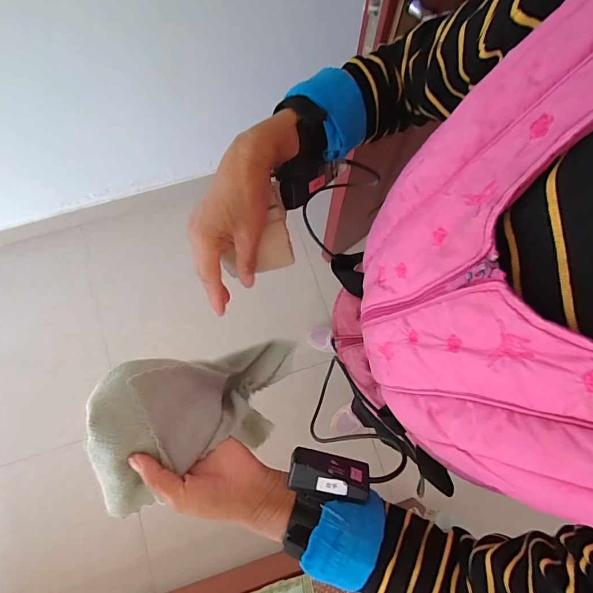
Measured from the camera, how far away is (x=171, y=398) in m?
0.375

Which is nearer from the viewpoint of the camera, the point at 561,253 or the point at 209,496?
the point at 561,253

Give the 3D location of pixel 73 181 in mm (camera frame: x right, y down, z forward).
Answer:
(-747, -386, 1322)

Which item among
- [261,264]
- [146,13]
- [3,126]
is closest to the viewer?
[261,264]

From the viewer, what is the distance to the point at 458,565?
0.310 meters

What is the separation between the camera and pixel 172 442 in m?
0.354

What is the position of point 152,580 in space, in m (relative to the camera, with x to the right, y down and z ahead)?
(-0.431, 0.849, 1.165)

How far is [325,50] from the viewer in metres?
1.281

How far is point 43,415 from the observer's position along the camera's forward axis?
1.468 metres

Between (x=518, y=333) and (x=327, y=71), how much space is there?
11.13 inches

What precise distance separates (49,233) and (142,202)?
35.4 centimetres

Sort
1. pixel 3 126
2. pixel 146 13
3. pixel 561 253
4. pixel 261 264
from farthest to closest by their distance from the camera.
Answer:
pixel 3 126 → pixel 146 13 → pixel 261 264 → pixel 561 253

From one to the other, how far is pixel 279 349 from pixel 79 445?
108.1 centimetres

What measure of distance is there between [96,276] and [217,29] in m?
0.912

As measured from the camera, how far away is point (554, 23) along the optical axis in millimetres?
196

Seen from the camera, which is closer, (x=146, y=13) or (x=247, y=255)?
(x=247, y=255)

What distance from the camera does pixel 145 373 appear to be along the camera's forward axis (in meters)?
0.369

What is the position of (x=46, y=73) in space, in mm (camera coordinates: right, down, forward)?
(-633, -563, 1000)

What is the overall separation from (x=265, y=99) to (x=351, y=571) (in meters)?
1.374

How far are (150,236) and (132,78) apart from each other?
2.033 ft

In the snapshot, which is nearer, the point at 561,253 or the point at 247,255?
the point at 561,253

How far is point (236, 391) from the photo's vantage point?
0.520m

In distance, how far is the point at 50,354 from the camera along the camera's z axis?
5.145 ft
